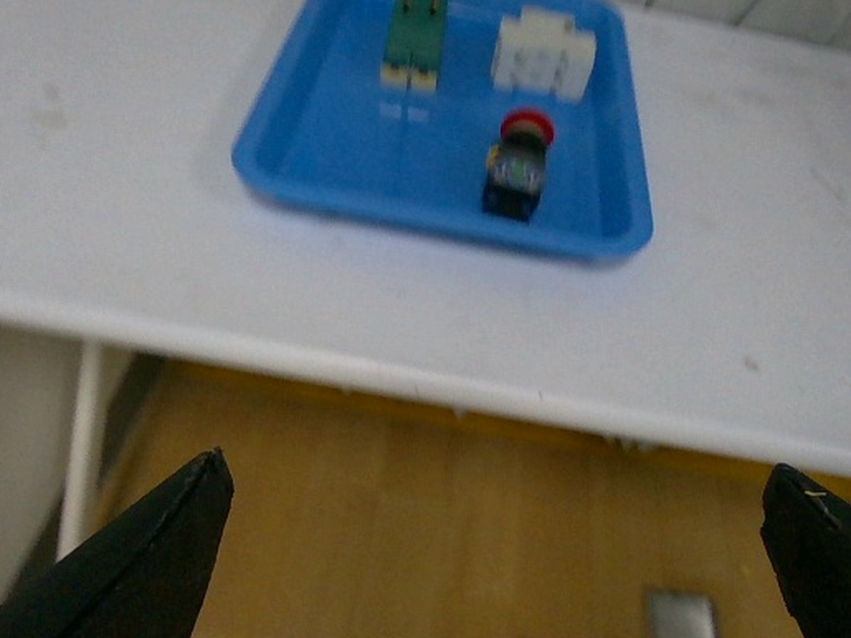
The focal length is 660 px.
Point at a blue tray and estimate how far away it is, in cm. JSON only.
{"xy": [329, 144], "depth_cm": 45.6}
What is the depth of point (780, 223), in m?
0.482
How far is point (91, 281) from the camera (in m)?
0.362
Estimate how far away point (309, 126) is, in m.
0.464
